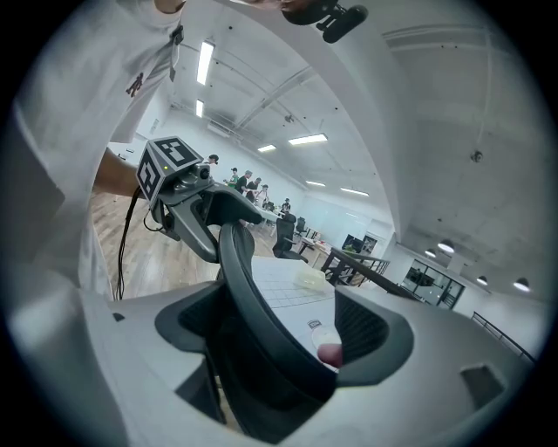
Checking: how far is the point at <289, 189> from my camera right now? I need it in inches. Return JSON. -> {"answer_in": 245.0}
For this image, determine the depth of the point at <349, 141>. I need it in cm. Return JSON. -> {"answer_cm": 308.0}
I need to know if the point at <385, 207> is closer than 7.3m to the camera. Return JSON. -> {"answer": true}
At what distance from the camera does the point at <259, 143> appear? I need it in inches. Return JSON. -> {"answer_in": 200.5}
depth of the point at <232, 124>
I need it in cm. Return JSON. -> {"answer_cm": 422.6}
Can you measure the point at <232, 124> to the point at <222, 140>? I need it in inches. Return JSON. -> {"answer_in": 29.6}
